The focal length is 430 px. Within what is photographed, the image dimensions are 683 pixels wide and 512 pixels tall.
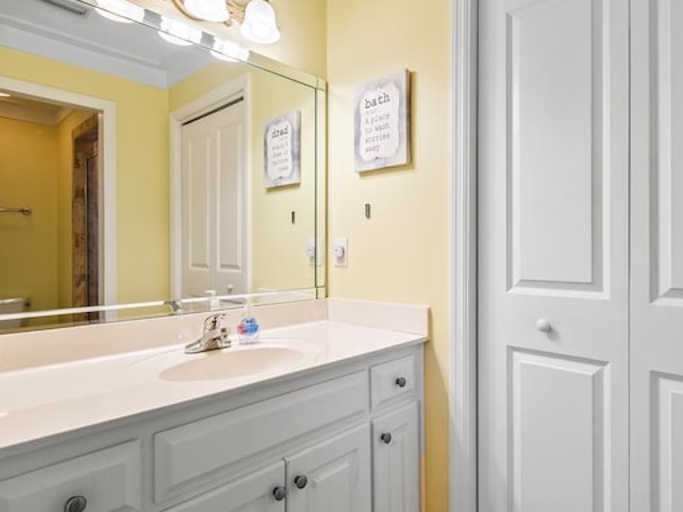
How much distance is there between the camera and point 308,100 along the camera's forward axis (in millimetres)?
1853

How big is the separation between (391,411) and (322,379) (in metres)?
0.35

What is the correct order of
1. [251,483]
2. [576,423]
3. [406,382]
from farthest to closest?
[406,382], [576,423], [251,483]

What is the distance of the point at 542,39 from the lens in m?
1.27

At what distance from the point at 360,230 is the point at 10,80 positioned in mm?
1189

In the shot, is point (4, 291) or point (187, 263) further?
point (187, 263)

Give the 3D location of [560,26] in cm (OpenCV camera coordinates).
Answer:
(65, -69, 123)

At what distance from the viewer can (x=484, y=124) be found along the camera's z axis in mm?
1415

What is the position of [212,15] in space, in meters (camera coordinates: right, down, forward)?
(-0.44, -0.83, 1.46)

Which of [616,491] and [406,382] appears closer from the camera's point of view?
[616,491]

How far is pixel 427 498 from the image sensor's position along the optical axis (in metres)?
1.54

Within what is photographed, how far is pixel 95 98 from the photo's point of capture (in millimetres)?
1306

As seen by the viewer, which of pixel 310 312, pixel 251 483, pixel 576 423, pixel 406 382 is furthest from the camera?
pixel 310 312

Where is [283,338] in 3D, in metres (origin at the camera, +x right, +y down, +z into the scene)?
(-0.21, 0.30, 1.58)

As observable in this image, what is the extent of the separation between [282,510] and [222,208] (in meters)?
1.01

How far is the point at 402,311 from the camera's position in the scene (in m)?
1.60

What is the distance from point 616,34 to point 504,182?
49 cm

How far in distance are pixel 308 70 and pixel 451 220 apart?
95 centimetres

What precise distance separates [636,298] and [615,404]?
1.00 feet

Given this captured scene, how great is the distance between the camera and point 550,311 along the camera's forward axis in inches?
50.5

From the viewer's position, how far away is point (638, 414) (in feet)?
3.68

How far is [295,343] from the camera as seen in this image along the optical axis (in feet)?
4.91

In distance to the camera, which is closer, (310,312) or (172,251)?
(172,251)
